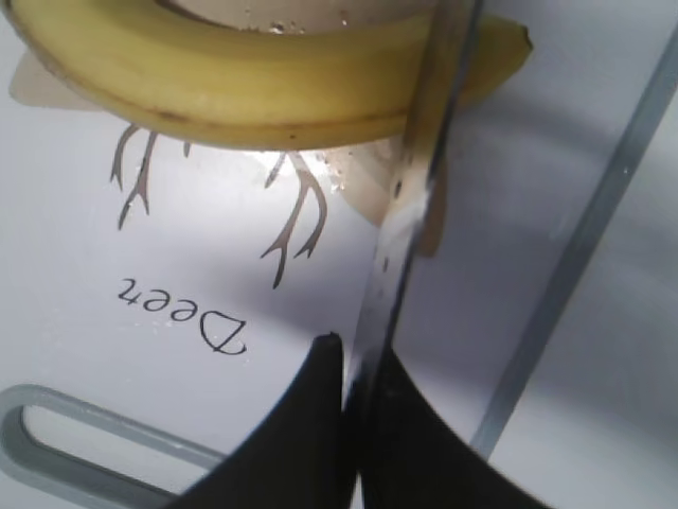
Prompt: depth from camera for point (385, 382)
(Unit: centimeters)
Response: The camera is 9.4 centimeters from point (385, 382).

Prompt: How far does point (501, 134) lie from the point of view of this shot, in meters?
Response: It's 0.160 meters away.

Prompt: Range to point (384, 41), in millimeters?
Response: That's 129 millimeters.

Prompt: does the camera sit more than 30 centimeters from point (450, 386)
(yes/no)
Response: No.

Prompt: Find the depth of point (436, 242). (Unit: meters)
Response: The camera is 0.168 meters from point (436, 242).

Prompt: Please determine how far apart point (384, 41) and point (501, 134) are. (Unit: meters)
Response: roughly 0.052 meters

